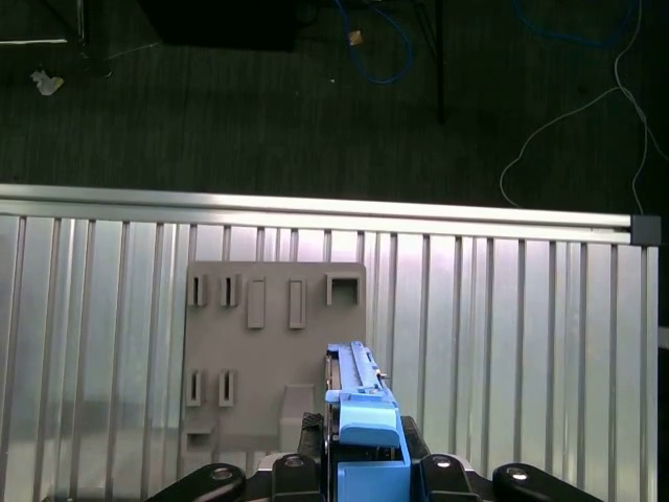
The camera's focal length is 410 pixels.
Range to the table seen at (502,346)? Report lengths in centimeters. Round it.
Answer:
around 50 centimeters
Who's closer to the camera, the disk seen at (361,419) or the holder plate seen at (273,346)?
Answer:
the disk
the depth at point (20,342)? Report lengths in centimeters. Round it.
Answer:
around 47 centimeters
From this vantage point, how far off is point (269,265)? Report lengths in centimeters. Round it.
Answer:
around 48 centimeters
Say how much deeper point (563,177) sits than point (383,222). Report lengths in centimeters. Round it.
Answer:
around 88 centimeters
